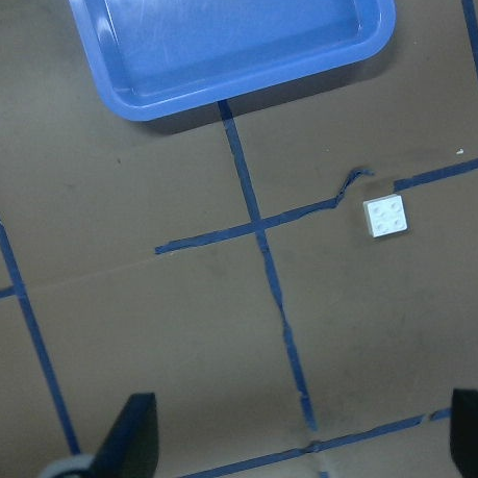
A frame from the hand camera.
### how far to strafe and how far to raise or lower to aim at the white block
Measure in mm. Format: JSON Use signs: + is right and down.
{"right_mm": 96, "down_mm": -40}

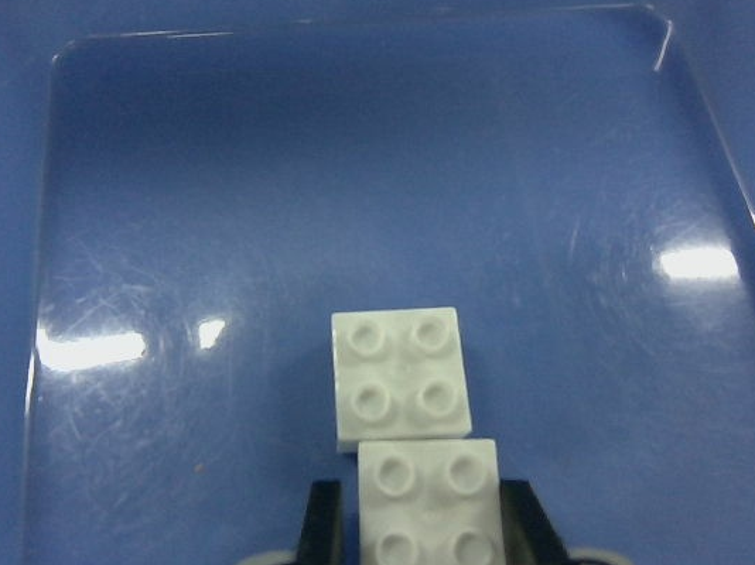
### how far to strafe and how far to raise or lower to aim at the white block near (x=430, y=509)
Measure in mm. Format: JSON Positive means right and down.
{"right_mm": 1, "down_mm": -8}

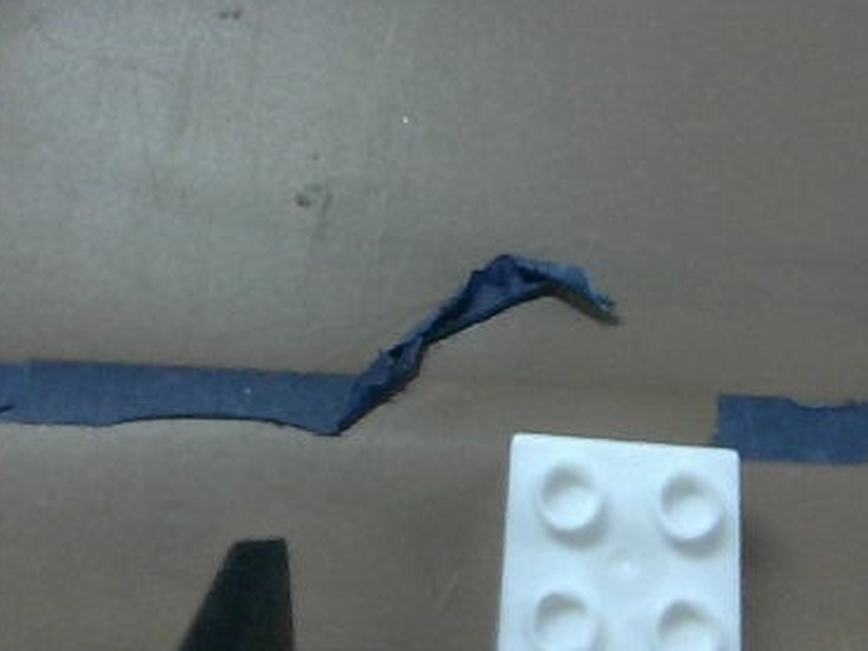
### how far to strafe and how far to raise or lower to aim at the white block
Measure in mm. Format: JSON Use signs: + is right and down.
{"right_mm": 5, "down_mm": -11}

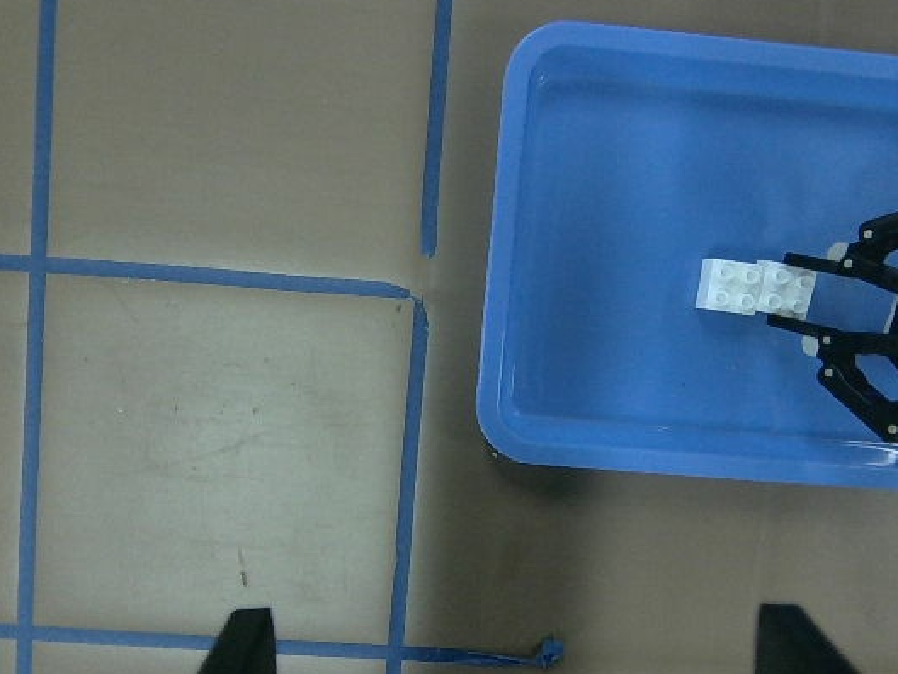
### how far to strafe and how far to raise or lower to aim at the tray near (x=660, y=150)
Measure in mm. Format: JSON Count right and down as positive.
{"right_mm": 114, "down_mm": -133}

